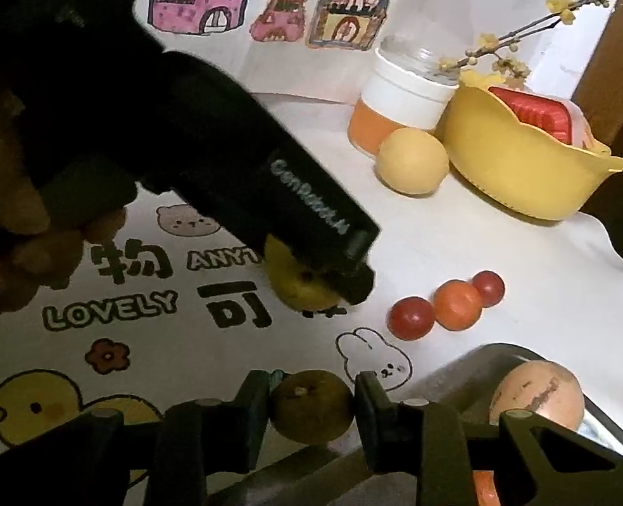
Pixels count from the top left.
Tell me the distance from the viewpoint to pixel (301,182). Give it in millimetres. 129 mm.
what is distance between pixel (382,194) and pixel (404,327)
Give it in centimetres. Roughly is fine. 17 cm.
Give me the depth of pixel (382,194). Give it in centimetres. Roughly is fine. 39 cm.
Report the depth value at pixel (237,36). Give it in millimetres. 337 mm.
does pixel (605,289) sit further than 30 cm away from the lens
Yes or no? Yes.
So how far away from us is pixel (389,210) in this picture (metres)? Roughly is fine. 0.37 m.
